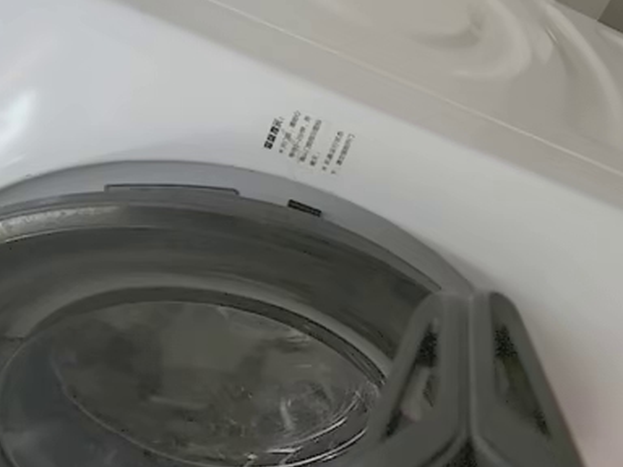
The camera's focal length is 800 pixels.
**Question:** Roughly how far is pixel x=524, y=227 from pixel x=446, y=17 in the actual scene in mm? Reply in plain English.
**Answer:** The Euclidean distance from pixel x=524, y=227 to pixel x=446, y=17 measures 240 mm.

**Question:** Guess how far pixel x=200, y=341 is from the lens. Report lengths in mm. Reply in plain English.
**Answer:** The camera sees pixel x=200, y=341 at a depth of 607 mm.

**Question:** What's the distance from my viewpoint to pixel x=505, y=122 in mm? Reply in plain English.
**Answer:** From the lens, pixel x=505, y=122 is about 506 mm away.

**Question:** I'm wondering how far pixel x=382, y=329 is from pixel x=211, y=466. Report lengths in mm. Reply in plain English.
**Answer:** Pixel x=382, y=329 lies at a distance from pixel x=211, y=466 of about 280 mm.

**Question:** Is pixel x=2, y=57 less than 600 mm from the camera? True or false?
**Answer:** True

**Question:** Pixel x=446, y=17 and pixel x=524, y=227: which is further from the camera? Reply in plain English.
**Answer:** Between pixel x=524, y=227 and pixel x=446, y=17, the one that lies farther from the camera is pixel x=446, y=17.

